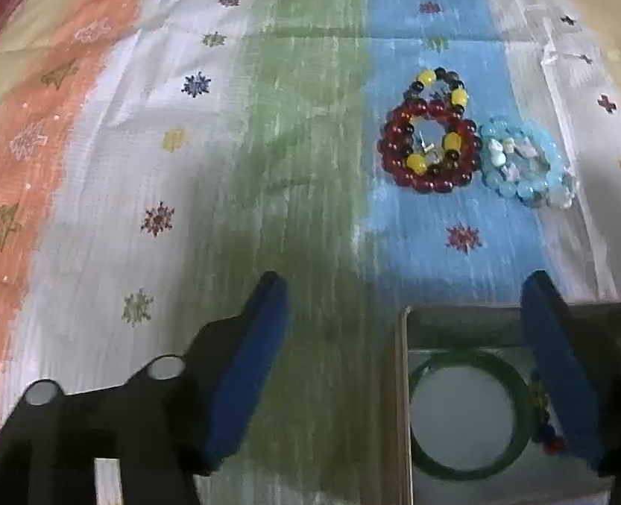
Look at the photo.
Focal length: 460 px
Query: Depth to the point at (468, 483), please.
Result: 20.6 cm.
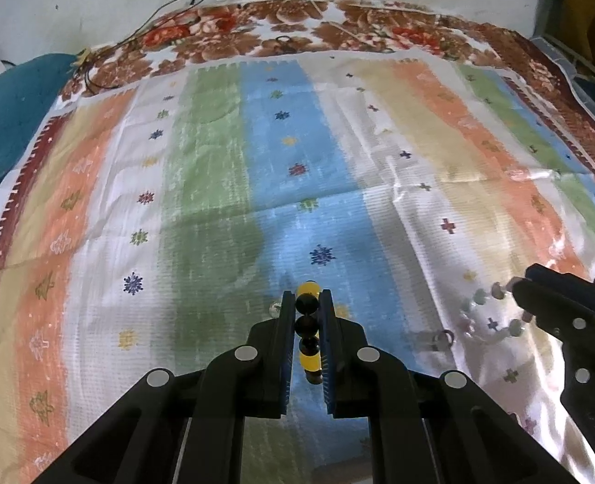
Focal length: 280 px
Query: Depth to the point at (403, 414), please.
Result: 5.1 cm.
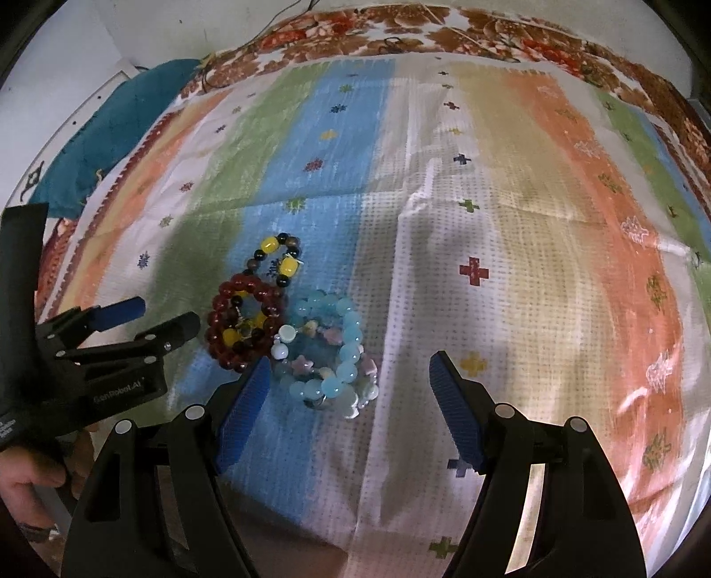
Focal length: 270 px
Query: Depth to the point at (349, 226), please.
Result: 20.2 cm.
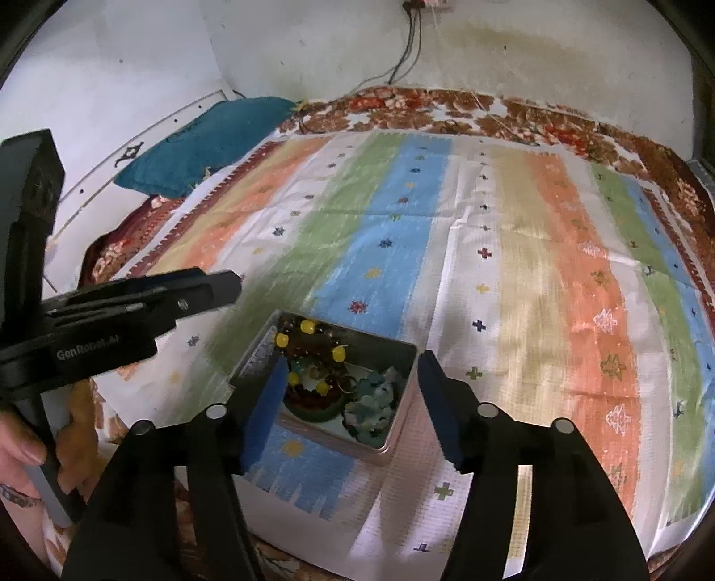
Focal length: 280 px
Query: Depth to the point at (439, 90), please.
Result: 73.8 cm.
